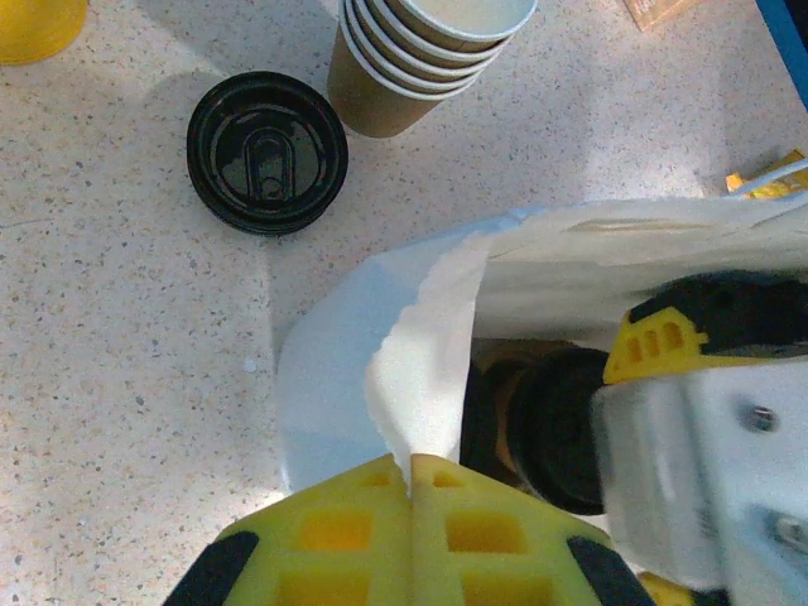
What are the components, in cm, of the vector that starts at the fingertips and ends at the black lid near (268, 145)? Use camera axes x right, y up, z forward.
-8.3, 12.9, 20.3
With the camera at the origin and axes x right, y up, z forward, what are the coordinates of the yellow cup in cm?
-19.8, 14.8, 26.4
